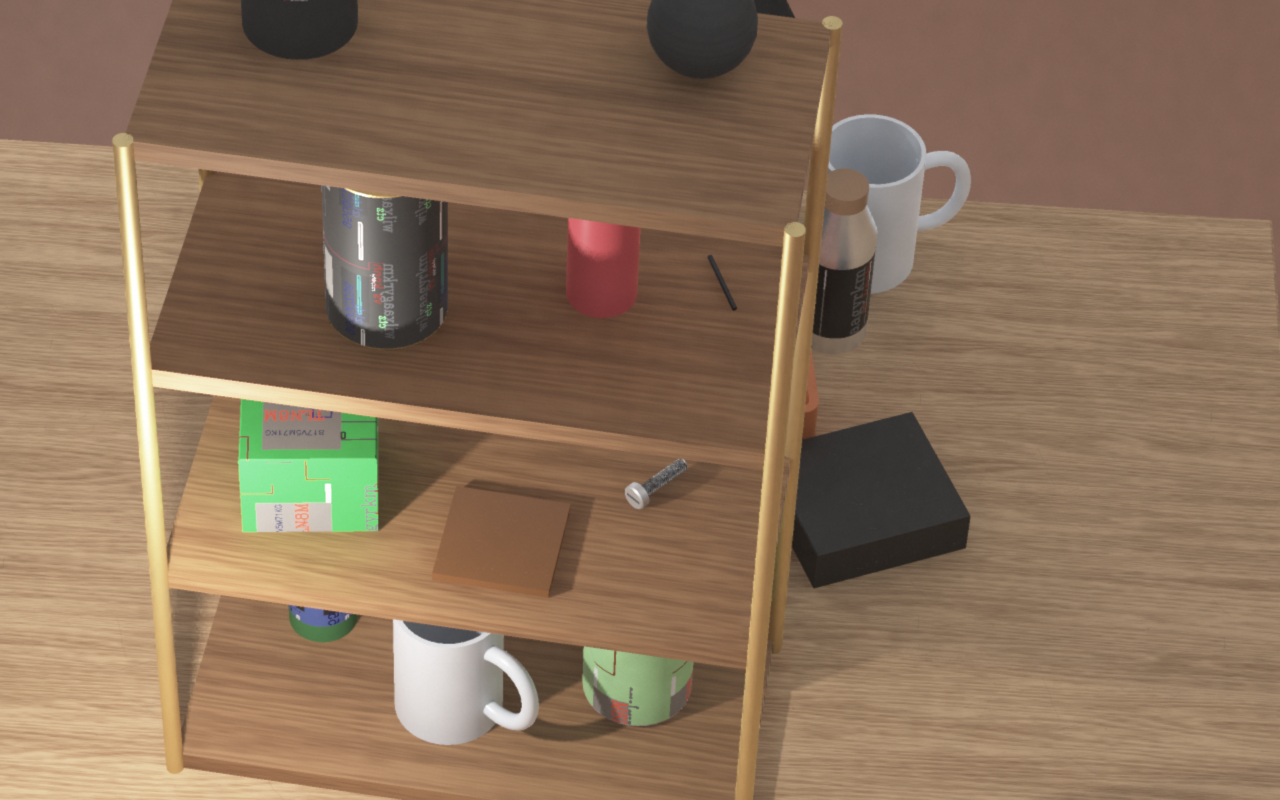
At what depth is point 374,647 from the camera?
2407mm

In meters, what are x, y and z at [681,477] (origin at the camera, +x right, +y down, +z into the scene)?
(0.024, 0.045, 2.286)

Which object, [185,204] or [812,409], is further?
[185,204]

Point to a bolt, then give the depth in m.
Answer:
(654, 483), 2.268 m

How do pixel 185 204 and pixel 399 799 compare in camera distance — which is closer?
pixel 399 799

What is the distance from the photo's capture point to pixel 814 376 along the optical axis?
8.248 feet

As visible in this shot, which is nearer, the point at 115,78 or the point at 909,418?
the point at 909,418

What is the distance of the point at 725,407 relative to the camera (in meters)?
2.098

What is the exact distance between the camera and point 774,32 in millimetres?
2052

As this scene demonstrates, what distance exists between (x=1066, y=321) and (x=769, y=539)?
1.882ft

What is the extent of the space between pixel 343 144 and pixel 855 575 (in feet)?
2.013

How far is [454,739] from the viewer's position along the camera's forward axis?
235.5 cm

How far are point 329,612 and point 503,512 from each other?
0.603 ft

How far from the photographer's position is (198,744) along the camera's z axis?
2.352 meters

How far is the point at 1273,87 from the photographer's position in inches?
148.02

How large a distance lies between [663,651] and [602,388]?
0.182 meters

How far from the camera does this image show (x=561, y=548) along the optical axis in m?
2.246

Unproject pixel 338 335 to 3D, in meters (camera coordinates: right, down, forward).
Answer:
(-0.162, -0.035, 2.124)
